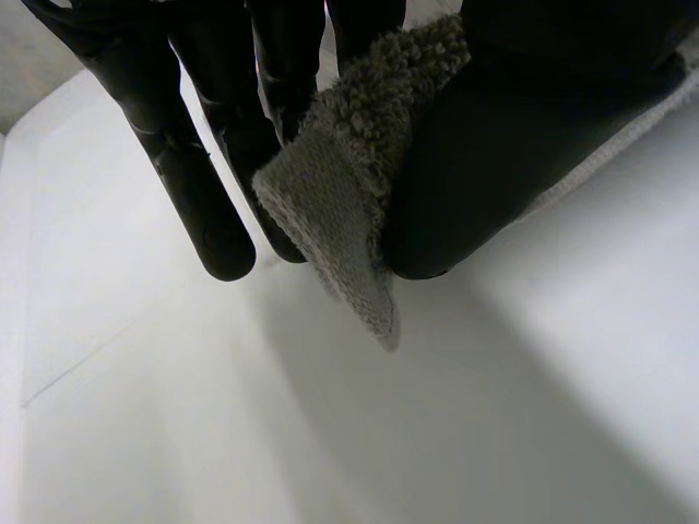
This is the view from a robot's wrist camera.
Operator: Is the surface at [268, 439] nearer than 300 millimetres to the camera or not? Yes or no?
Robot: Yes.
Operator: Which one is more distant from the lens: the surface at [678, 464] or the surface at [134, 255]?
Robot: The surface at [134, 255].
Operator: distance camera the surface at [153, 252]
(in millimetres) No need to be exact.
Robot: 286 millimetres.
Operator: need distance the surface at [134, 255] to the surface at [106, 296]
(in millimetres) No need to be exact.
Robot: 32 millimetres.
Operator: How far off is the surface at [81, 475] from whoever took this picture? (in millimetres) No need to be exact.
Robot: 222 millimetres.
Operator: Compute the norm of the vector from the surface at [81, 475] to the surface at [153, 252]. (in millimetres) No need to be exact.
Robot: 135 millimetres.
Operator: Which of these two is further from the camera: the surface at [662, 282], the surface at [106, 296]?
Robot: The surface at [106, 296].
